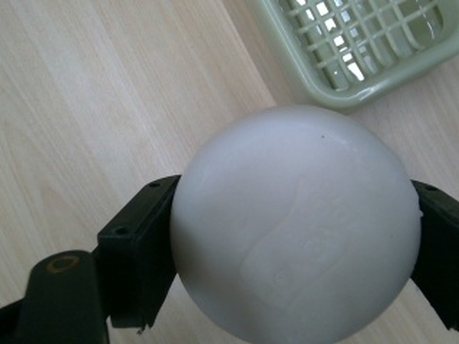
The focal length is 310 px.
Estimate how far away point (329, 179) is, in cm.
7.0
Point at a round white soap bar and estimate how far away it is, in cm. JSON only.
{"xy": [296, 220], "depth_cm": 7.1}
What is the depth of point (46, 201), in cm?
18.5
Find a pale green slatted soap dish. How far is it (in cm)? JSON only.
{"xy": [355, 46], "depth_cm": 15.7}
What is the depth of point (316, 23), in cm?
15.9
